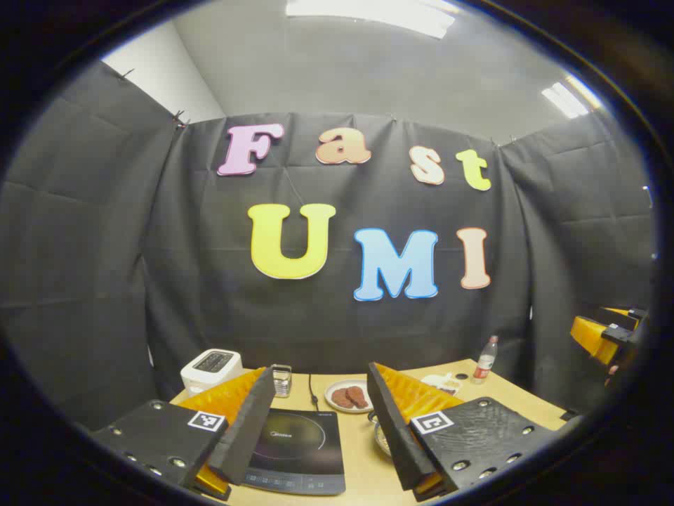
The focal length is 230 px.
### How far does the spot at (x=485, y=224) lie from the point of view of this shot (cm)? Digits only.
100.8

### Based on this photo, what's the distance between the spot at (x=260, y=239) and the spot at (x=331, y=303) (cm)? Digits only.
41.4

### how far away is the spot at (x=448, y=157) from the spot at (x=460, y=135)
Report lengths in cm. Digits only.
27.9

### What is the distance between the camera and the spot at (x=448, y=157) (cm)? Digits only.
102.0

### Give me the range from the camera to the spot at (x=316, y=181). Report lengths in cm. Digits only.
92.4

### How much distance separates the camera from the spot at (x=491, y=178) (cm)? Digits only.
104.9

